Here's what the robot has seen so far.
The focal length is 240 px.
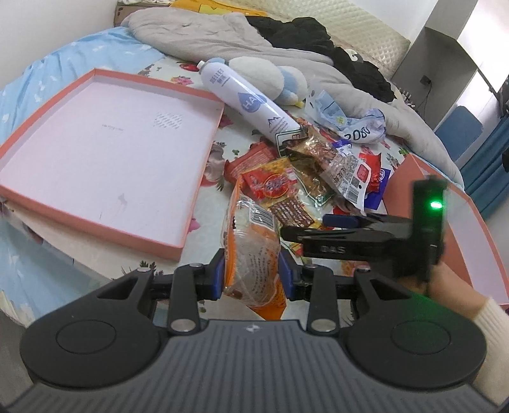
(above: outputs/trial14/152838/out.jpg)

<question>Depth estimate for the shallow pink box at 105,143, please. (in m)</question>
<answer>Approximately 0.294 m</answer>
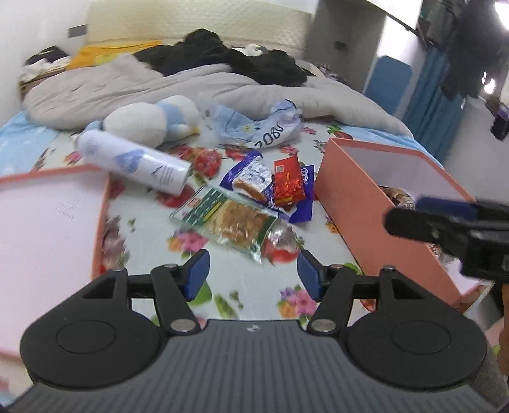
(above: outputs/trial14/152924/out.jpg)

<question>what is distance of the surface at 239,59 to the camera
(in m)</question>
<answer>Approximately 0.775 m</answer>
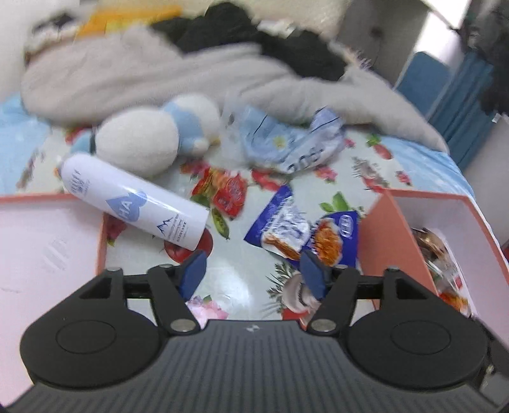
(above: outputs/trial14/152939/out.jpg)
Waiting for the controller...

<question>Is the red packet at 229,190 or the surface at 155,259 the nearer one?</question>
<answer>The surface at 155,259</answer>
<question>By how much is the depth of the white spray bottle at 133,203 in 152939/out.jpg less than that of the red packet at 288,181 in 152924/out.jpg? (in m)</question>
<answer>0.156 m</answer>
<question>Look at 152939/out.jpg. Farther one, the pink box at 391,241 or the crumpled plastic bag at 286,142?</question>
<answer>The crumpled plastic bag</answer>
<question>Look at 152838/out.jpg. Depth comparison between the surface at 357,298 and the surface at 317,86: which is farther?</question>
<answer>The surface at 317,86</answer>
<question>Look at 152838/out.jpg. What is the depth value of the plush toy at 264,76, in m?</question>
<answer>Approximately 0.429 m</answer>
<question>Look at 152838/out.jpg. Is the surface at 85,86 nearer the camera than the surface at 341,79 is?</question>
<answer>Yes</answer>
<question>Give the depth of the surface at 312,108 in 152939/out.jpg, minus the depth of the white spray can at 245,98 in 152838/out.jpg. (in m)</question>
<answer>0.152 m</answer>
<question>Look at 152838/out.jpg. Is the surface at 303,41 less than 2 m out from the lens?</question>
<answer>Yes</answer>
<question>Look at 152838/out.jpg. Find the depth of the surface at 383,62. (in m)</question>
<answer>Approximately 1.551 m</answer>
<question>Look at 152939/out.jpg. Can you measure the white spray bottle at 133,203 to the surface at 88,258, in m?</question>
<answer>Approximately 0.110 m</answer>
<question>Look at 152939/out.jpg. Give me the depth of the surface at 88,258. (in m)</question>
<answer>Approximately 0.249 m</answer>
